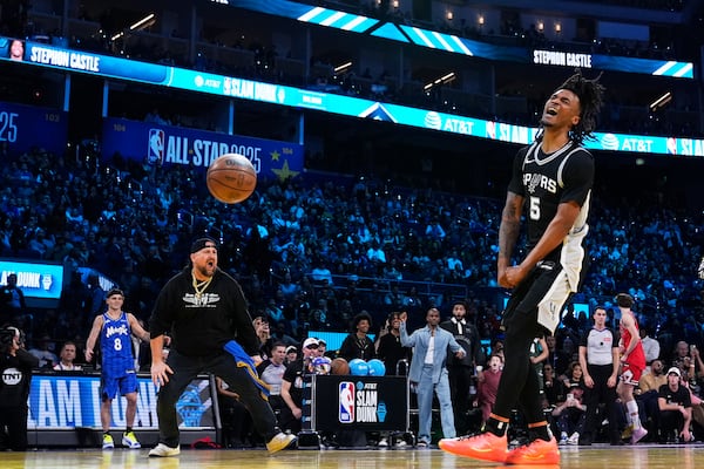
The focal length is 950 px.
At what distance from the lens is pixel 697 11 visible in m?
43.6

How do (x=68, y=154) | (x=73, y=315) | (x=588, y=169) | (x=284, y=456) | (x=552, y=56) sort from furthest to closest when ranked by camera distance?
1. (x=552, y=56)
2. (x=68, y=154)
3. (x=73, y=315)
4. (x=284, y=456)
5. (x=588, y=169)

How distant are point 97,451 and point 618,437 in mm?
8000

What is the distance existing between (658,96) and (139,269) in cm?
3235

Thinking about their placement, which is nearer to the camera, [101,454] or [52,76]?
[101,454]

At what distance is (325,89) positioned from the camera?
113ft

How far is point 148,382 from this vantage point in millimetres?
13109

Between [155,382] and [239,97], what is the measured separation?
25.4 metres

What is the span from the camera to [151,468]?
562cm

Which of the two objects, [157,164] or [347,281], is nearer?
[347,281]

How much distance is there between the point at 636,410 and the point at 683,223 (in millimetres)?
25790

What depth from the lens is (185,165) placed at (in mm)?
30922

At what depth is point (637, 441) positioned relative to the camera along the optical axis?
1534 centimetres

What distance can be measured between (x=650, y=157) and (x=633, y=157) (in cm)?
74

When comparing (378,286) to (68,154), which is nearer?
(378,286)

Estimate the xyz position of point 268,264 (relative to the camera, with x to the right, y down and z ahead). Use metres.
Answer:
(-1.97, 0.70, 22.44)

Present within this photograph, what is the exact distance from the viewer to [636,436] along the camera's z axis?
14.9 m

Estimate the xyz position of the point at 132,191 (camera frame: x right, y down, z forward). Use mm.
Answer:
(-5844, -1138, 25359)

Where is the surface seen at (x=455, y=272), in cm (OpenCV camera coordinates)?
(301, 111, 2770)

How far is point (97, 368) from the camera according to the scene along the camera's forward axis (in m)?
12.9

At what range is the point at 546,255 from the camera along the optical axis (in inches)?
224

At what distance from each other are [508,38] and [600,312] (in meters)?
29.0

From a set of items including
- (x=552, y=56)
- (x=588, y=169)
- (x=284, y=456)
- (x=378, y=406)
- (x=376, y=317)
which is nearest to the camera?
(x=588, y=169)
